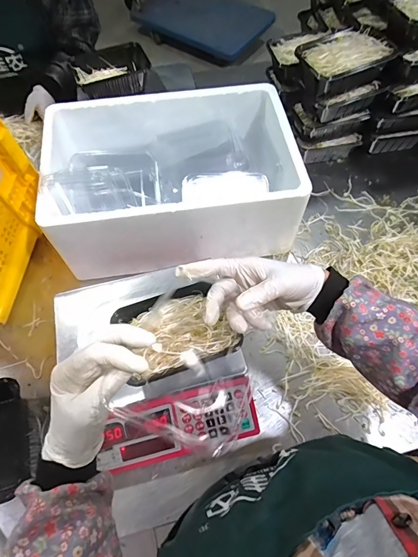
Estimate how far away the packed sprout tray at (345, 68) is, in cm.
72.1
